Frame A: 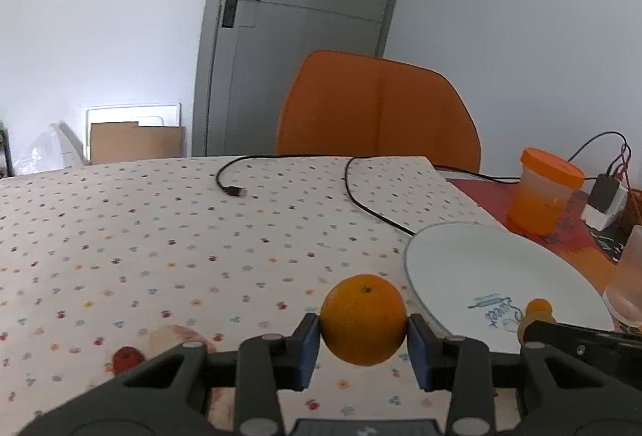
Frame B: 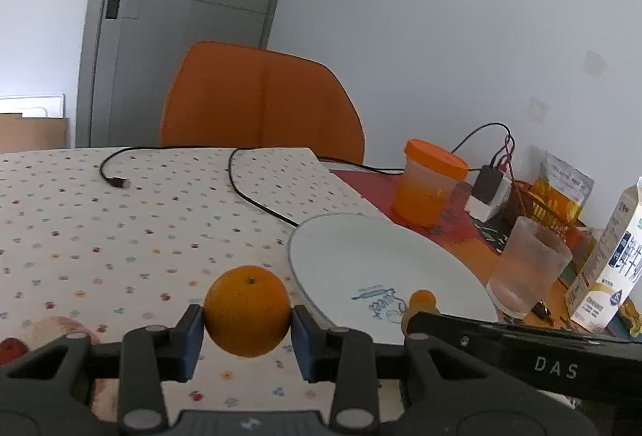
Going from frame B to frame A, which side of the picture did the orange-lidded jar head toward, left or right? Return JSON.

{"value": "right"}

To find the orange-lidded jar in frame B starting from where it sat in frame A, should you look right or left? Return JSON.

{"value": "left"}

